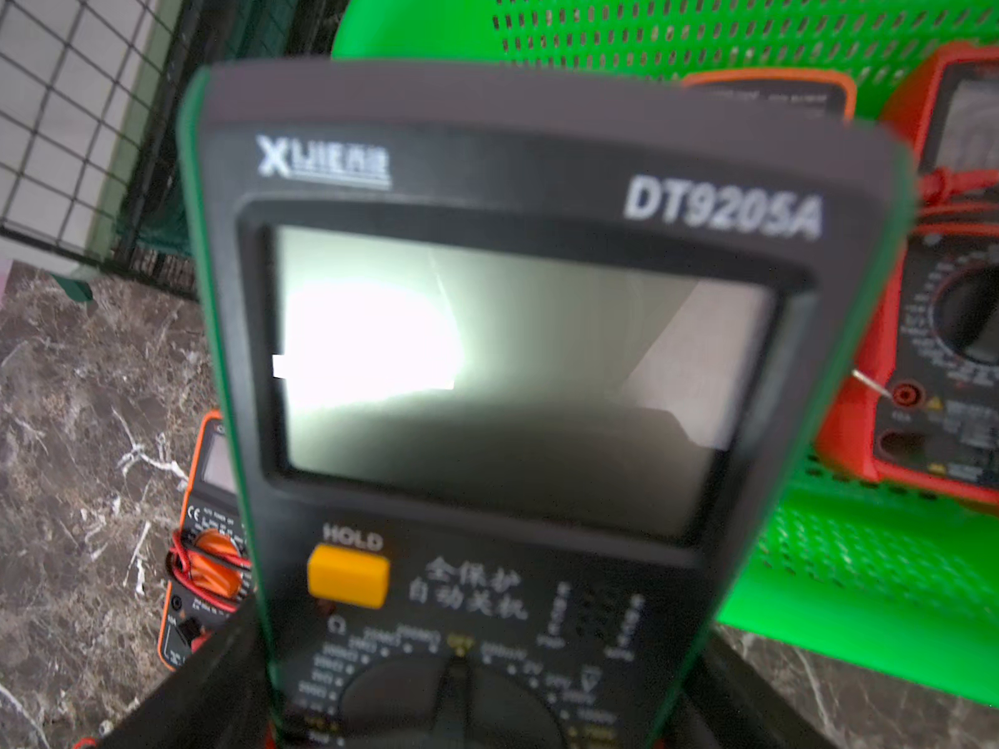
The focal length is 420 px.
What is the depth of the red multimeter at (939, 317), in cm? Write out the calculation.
Real span: about 16.8 cm
Edge pixels: (939, 49), (939, 492)
Span in pixels = 492 - 49 = 443 px
Depth = focal length * real span / span in pixels = 420 * 16.8 / 443 = 15.9 cm
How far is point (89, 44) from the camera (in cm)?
14.2
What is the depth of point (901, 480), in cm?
16.8
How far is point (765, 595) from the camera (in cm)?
14.2
